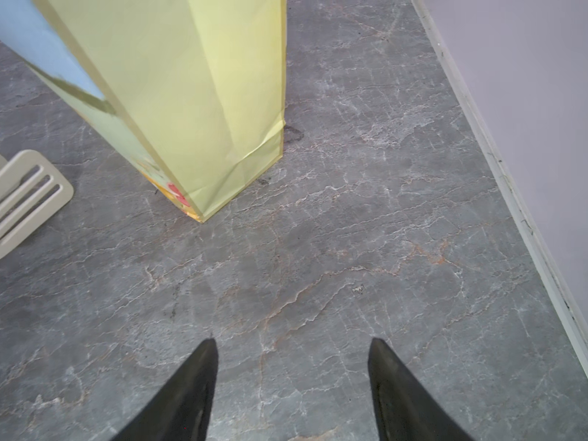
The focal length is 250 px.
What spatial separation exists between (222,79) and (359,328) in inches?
8.26

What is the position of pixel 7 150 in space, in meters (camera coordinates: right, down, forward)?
(-0.302, -0.069, 0.257)

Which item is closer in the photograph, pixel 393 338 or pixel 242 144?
pixel 242 144

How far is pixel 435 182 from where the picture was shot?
27.5 cm

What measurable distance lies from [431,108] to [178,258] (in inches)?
13.18

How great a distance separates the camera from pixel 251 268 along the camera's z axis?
9.20 inches

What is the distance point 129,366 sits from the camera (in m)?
0.204

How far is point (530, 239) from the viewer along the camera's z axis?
0.859ft

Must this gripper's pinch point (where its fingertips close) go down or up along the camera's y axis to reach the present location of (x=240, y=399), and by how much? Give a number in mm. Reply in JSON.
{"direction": "down", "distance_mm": 86}

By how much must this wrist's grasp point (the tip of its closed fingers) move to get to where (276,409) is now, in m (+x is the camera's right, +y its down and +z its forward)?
(-0.012, 0.092, 0.104)

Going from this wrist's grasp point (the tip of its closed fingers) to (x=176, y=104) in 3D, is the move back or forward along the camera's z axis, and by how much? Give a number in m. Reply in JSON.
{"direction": "forward", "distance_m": 0.034}

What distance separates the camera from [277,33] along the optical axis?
14.5cm

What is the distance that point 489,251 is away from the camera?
0.832 feet

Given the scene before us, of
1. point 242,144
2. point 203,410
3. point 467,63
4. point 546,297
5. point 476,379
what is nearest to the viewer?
point 203,410

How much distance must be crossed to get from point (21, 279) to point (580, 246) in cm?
53.4

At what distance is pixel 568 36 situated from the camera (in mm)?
246

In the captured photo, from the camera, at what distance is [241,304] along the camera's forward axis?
223 millimetres

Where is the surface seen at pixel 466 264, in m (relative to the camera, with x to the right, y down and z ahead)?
(0.171, 0.040, 0.248)

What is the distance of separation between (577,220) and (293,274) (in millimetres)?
297

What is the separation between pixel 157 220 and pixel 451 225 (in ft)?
0.980

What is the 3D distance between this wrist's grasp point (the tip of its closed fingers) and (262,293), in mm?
134

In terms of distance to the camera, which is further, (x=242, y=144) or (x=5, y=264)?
(x=5, y=264)

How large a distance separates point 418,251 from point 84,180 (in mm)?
346

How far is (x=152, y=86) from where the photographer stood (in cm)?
11.4

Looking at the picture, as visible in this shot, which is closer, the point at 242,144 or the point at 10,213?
the point at 242,144

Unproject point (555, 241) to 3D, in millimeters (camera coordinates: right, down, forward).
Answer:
(276, 21, 264)

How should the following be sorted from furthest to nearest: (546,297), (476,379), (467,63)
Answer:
(467,63) → (546,297) → (476,379)
